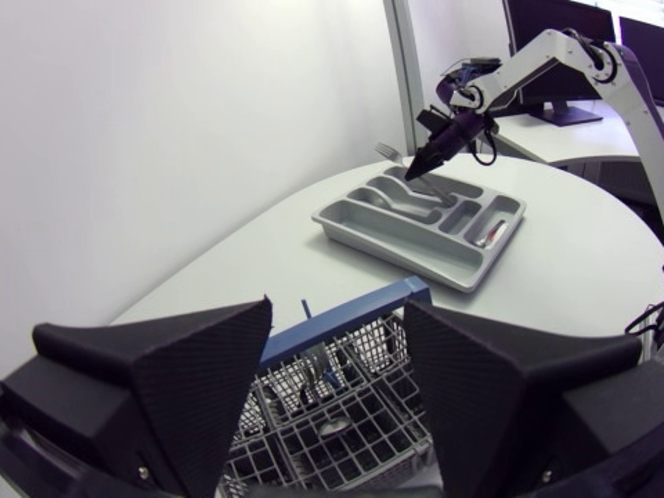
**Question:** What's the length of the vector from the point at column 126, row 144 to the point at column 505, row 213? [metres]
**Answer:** Roughly 0.815 m in a straight line.

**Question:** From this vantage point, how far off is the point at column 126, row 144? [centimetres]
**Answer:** It's about 54.0 cm away.

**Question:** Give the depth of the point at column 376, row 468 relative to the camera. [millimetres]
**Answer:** The point at column 376, row 468 sits about 184 mm away.

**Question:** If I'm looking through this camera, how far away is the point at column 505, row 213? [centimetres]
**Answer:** Roughly 57.4 cm from the viewpoint.

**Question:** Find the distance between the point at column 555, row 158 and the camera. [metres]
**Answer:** About 0.745 m from the camera.

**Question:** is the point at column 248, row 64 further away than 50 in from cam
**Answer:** No

